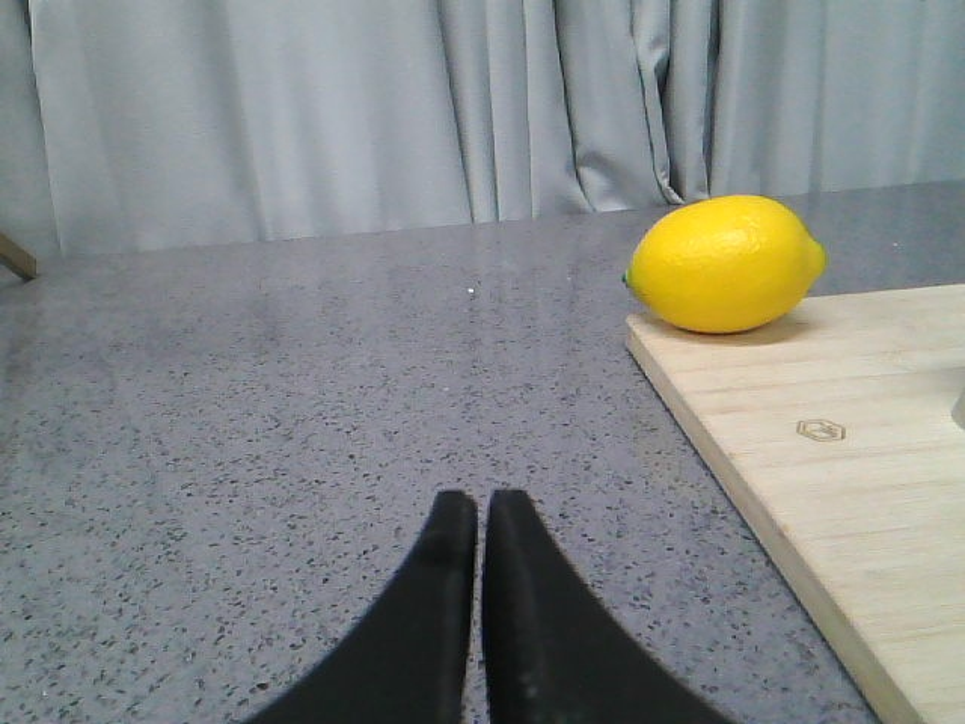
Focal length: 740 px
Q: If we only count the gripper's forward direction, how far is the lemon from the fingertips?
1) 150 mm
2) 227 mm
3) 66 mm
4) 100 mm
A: 2)
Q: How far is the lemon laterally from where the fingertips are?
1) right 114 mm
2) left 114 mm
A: 1)
